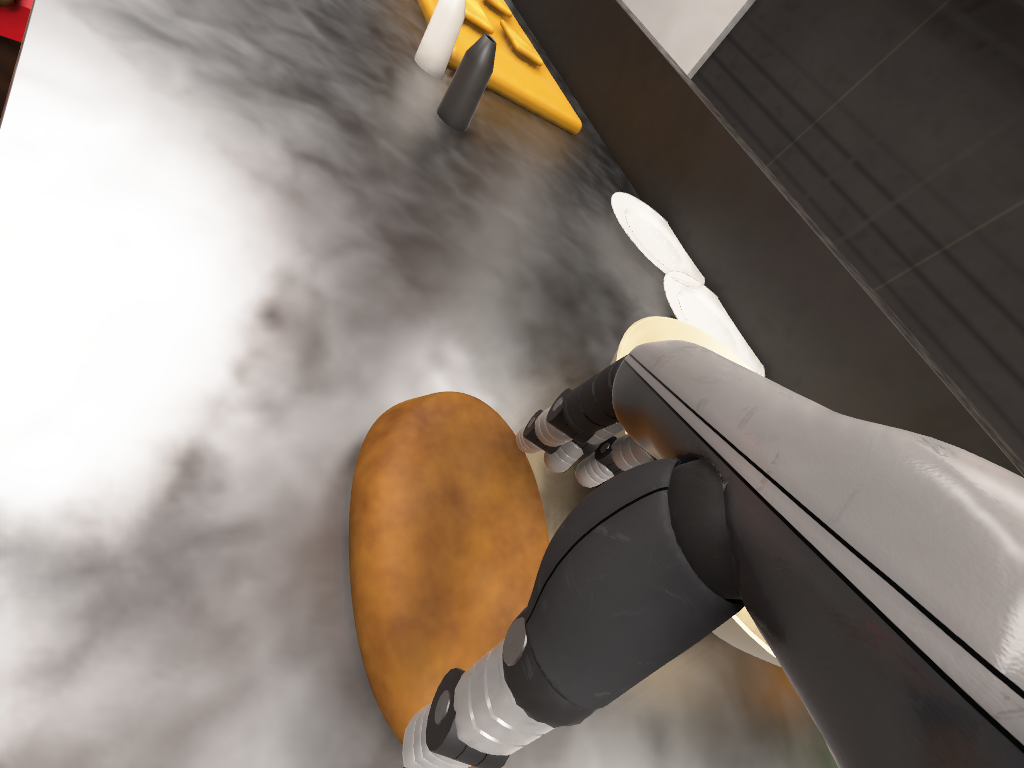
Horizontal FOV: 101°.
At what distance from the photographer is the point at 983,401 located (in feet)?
4.133

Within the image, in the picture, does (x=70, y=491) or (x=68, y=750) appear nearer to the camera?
(x=68, y=750)

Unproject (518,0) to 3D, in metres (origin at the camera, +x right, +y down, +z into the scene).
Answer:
(0.021, -1.244, 1.365)

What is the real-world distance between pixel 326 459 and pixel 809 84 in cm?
218.4

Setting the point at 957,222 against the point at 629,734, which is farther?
the point at 957,222

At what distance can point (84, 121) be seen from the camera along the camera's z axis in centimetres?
31.2

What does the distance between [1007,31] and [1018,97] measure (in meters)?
0.204

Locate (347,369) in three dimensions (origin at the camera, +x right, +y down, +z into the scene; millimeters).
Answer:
(-127, -11, 324)

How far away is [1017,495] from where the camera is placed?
6.1cm

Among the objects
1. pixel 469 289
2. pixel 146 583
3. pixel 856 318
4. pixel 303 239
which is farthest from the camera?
pixel 856 318

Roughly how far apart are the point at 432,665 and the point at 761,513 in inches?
7.49

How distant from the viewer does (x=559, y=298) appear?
554 mm

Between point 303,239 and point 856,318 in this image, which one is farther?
point 856,318

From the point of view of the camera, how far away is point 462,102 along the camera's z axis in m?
0.620

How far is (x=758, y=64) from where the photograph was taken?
1.747 m

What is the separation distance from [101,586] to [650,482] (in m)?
0.250

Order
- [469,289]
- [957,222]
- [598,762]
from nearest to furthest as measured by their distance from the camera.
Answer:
[598,762] → [469,289] → [957,222]

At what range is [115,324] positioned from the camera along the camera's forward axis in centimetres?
25.3

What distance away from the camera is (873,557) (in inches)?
2.51

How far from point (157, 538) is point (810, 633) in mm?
272

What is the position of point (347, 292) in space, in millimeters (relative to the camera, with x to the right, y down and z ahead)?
(-142, -79, 364)

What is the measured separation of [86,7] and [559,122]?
766mm

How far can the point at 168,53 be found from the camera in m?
0.397
